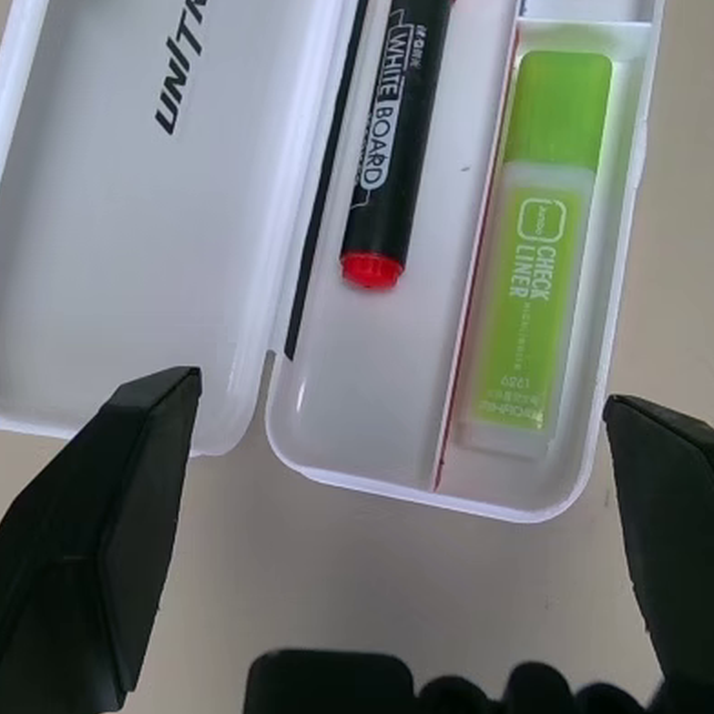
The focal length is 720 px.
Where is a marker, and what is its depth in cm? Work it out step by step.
Pixel: (374, 257)
Opposite edges: (372, 106), (431, 118)
Size in pixels = √((431 - 372)² + (118 - 106)²) = 60 px
Real size ≈ 1.7 cm
Distance = focal length · real size / size in pixels = 720 · 1.7 / 60 = 20.4 cm
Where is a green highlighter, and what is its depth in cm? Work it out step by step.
Pixel: (543, 193)
Opposite edges: (501, 453), (563, 53)
Size in pixels = √((563 - 501)² + (453 - 53)²) = 405 px
Real size ≈ 11.3 cm
Distance = focal length · real size / size in pixels = 720 · 11.3 / 405 = 20.1 cm
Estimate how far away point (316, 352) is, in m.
0.204
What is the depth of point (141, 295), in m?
0.166
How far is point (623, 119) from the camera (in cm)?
19.8
